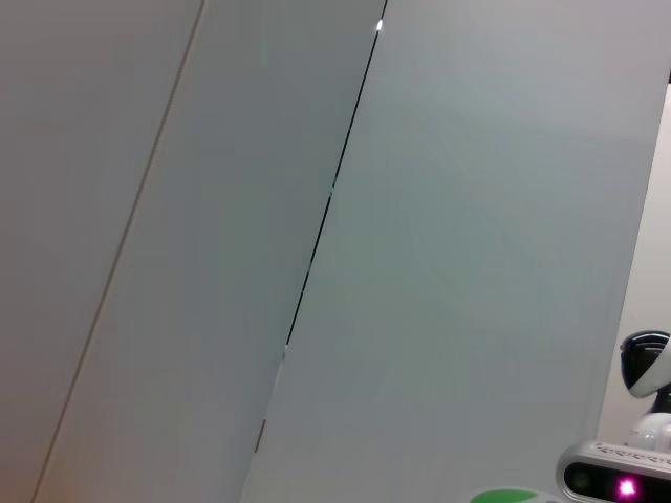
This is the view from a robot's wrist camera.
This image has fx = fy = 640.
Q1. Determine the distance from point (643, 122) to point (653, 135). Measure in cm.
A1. Roughly 2 centimeters.

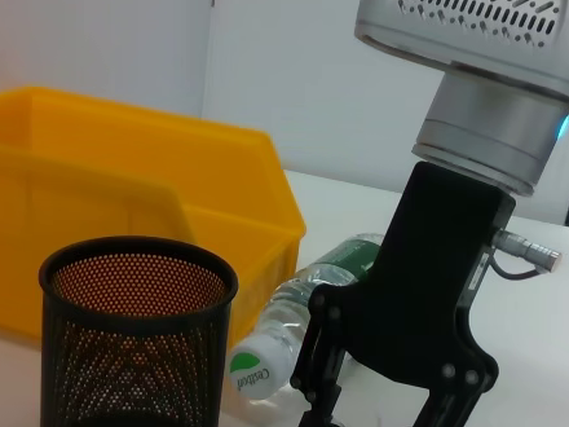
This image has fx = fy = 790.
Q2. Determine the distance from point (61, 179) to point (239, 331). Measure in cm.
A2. Roughly 13 centimeters.

